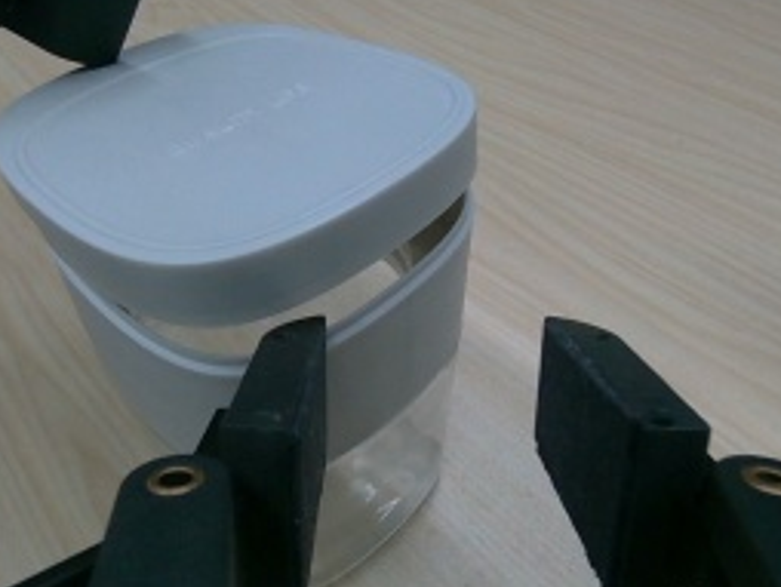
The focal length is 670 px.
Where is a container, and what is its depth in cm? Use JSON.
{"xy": [235, 167], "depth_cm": 11.8}
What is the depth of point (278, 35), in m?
0.152
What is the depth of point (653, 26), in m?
0.400
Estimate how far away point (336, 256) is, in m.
0.110
